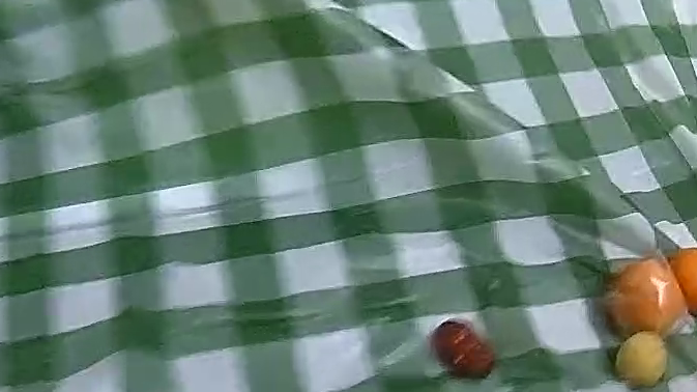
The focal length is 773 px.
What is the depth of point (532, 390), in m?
0.349
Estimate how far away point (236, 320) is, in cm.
37.6
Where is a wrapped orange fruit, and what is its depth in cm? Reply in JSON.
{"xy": [639, 297], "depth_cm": 35.7}
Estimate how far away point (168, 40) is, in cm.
41.4
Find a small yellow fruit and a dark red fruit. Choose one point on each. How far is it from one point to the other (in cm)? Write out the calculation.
Small yellow fruit: at (639, 358), depth: about 34.3 cm
Dark red fruit: at (460, 346), depth: about 35.4 cm
Difference in the image plane: about 8.8 cm
Depth difference = 35.4 - 34.3 = 1.1 cm
Distance = sqrt(difference in the image plane^2 + depth difference^2) = sqrt(8.8^2 + 1.1^2) = 8.9 cm
